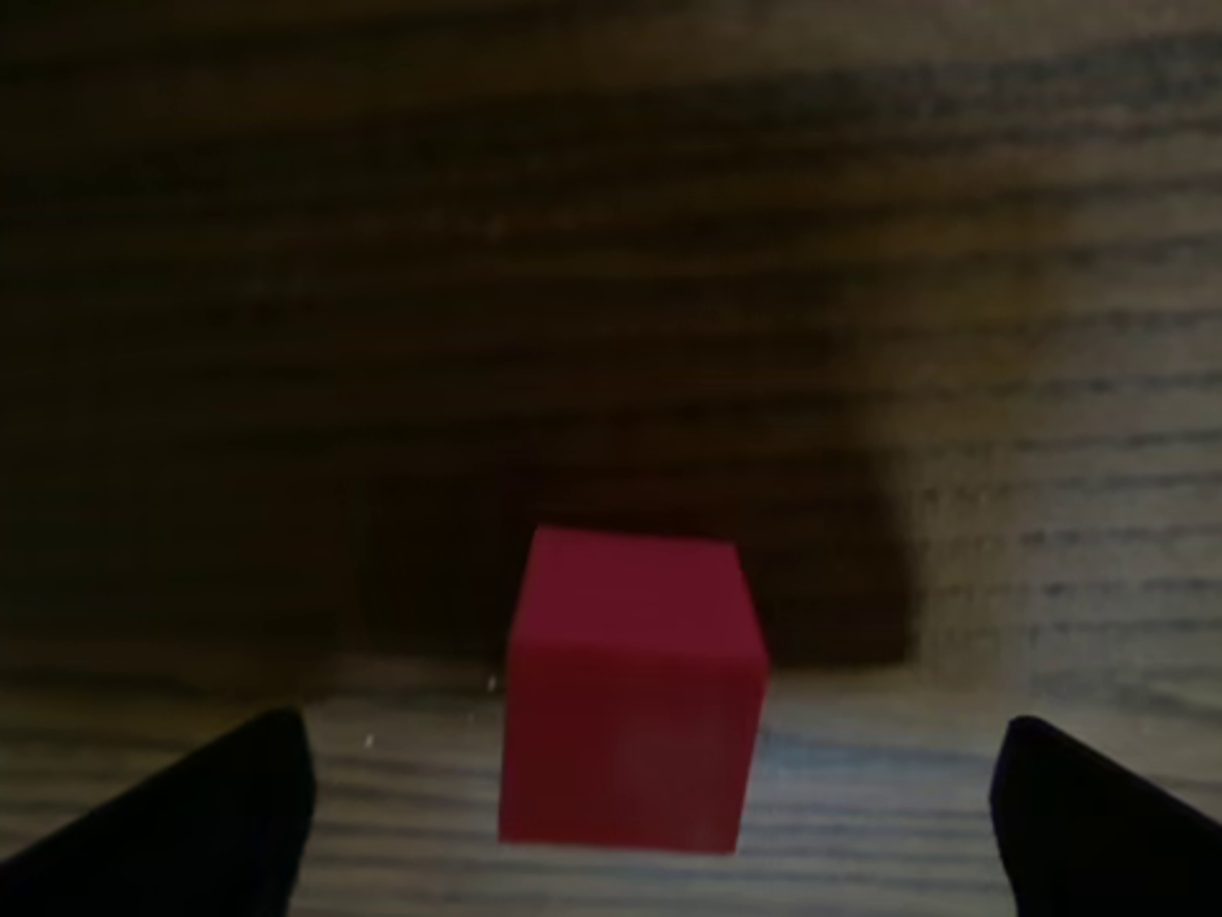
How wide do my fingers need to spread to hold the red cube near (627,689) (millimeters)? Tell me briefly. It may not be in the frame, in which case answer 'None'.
roughly 25 millimeters
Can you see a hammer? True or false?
false
